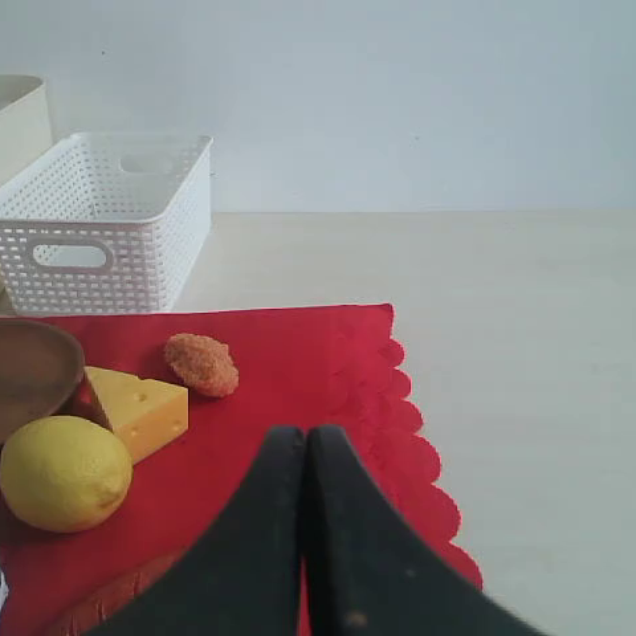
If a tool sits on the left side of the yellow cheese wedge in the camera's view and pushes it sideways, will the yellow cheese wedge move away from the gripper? no
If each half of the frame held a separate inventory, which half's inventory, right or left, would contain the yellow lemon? left
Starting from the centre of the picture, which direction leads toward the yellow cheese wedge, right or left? left
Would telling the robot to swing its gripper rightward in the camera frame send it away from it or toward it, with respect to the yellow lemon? away from it
